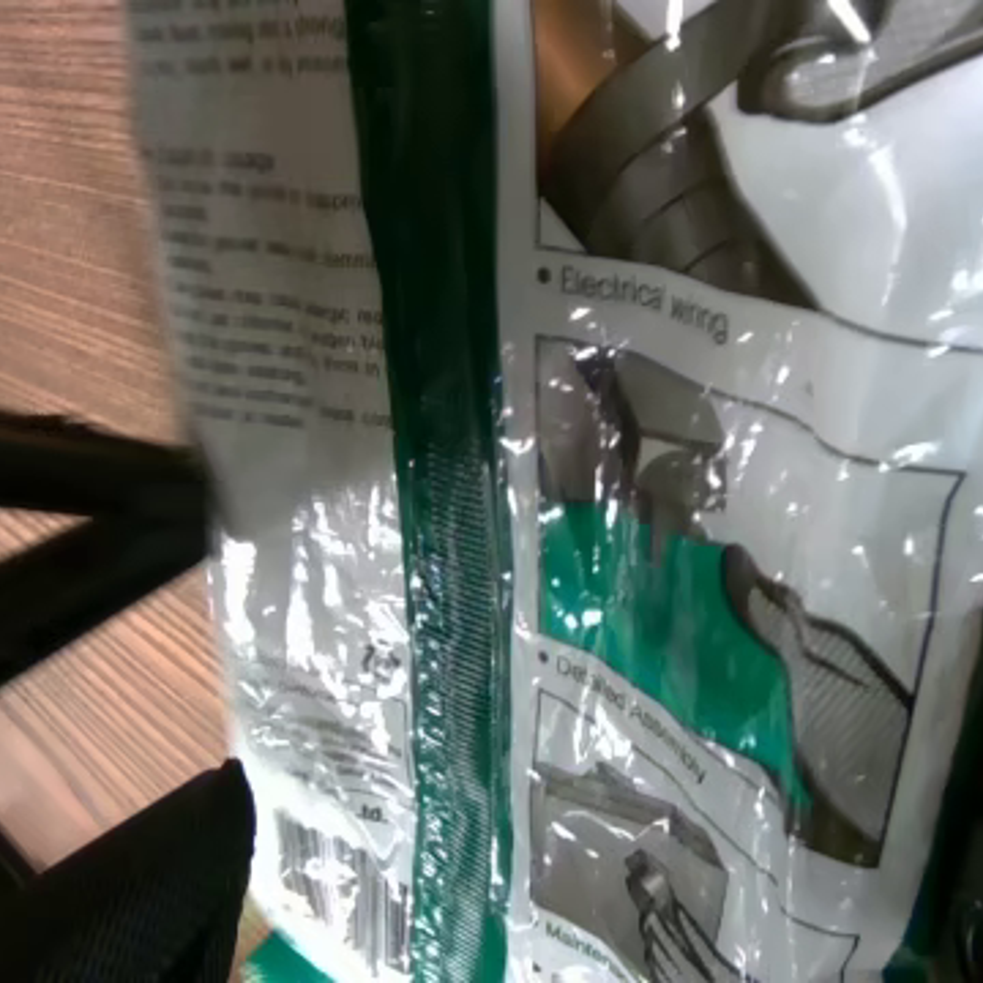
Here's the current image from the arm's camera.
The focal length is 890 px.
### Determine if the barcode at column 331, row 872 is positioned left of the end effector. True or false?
True.

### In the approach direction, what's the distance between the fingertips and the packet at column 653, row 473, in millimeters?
Roughly 6 millimeters.

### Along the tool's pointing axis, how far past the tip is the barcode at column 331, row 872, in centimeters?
Roughly 3.7 centimeters.

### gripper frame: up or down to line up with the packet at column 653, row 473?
Up.

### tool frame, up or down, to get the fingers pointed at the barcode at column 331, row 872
Down.

